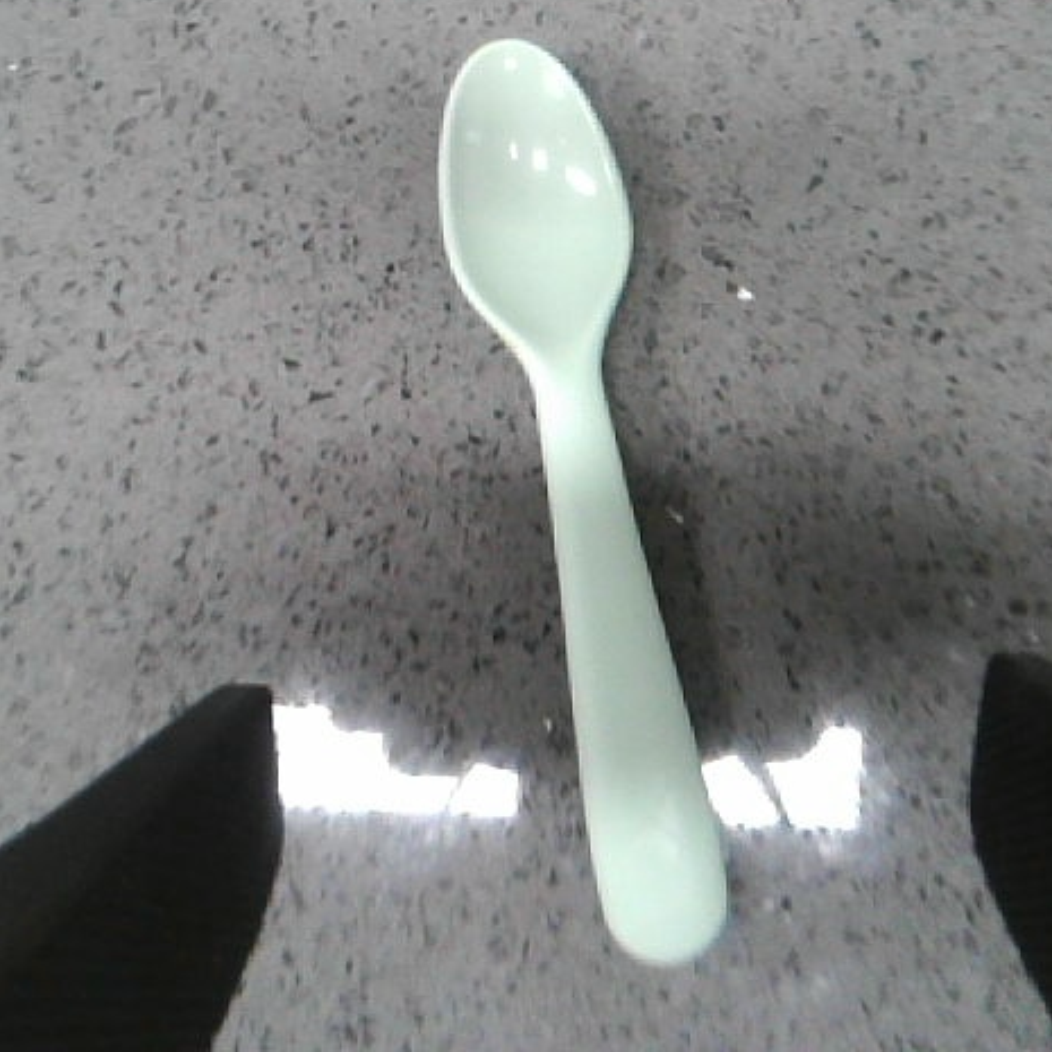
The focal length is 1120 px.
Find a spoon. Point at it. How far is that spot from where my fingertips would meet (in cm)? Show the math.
Where the fingertips would meet: pixel (624, 740), depth ≈ 12.0 cm
Spoon: pixel (535, 202), depth ≈ 19.6 cm
Ahead = object depth - fingertip depth = 19.6 - 12.0 = 7.6 cm
Right of the fingertips ≈ -1.6 cm
Down from the fingertips ≈ -7.5 cm
Total distance = sqrt(ahead^2 + right^2 + down^2) = sqrt(7.6^2 + (-1.6)^2 + (-7.5)^2) = 10.8 cm
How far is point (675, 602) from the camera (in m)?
0.20
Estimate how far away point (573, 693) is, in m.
0.20
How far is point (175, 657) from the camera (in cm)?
20.0
